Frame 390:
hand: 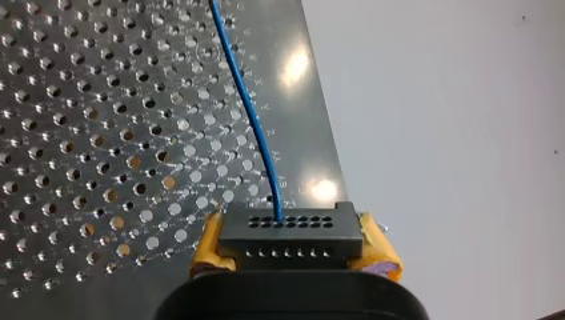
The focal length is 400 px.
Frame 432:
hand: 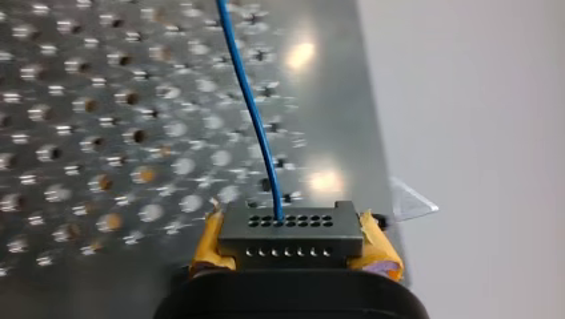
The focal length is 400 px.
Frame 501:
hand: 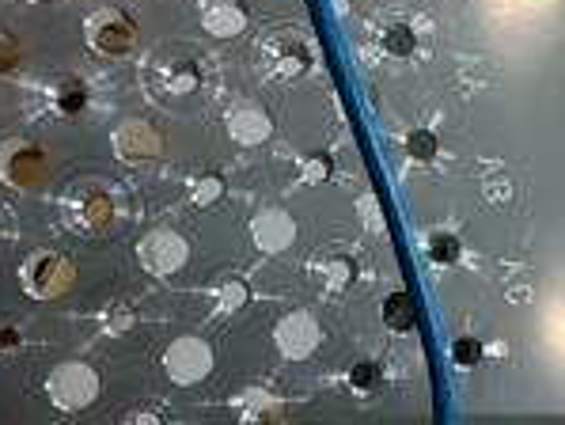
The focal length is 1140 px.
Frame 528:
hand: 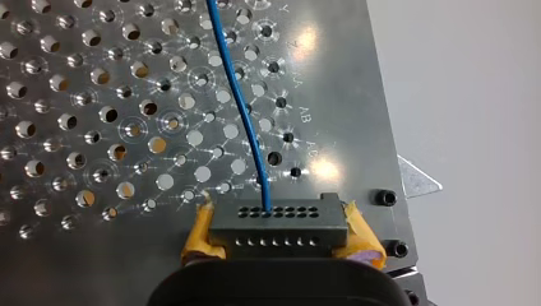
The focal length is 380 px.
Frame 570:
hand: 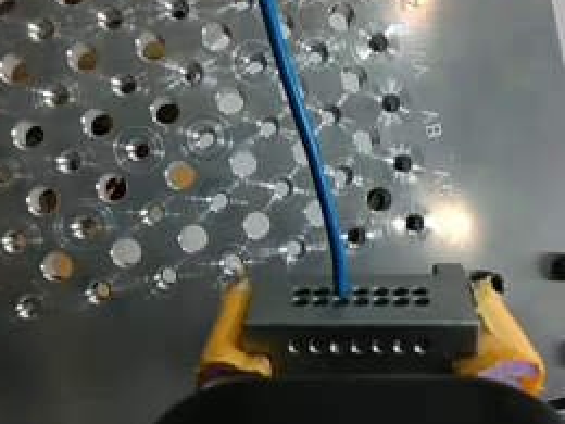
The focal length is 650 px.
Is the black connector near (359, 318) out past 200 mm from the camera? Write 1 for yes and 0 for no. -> 0
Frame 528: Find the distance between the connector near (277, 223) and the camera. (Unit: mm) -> 108 mm
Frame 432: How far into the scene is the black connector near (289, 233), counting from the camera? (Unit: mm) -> 112 mm
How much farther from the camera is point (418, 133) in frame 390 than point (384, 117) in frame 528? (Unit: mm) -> 129 mm
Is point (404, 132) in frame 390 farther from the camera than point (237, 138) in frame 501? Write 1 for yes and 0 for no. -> 1
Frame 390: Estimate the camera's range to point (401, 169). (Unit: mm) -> 349 mm
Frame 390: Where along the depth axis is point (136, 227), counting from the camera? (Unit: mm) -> 286 mm
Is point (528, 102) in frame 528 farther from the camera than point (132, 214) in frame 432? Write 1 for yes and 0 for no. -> 1
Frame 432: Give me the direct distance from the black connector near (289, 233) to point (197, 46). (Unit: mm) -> 138 mm
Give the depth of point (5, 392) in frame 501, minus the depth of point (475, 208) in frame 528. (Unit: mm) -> -46 mm
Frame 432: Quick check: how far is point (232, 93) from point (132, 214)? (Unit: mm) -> 81 mm
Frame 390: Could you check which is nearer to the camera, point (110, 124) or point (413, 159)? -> Point (110, 124)
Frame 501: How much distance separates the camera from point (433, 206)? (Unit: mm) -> 213 mm
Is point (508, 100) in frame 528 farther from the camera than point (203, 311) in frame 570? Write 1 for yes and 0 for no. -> 1
